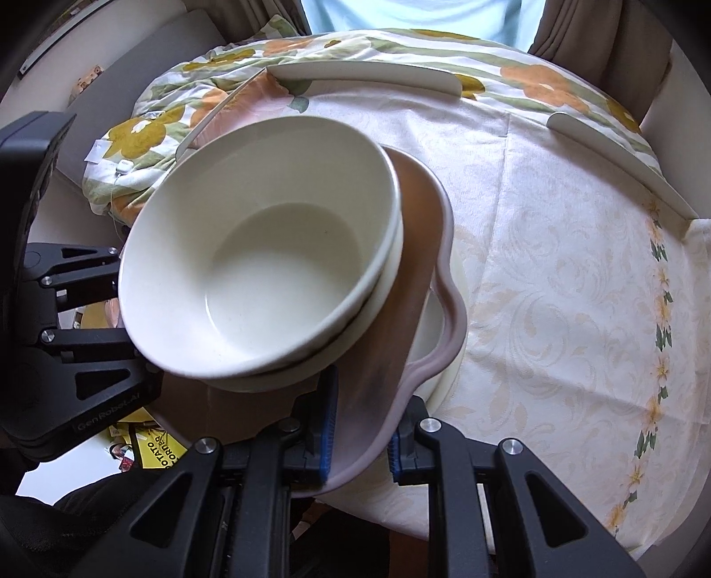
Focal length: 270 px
What's the distance to the spot at (361, 82) from the camera position (centimetres)?
25.8 centimetres
Work out how far the spot at (211, 454) is from the spot at (201, 99). Measure in centimetres.
99.9 centimetres
The spot at (211, 454) — depth (centimetres)?
6.2 centimetres
Find the depth of the spot at (192, 299). Measure in centimetres.
10.6 centimetres
What is the Euclidean distance between the spot at (577, 224) and the spot at (361, 82) (centimetres)?
29.1 centimetres
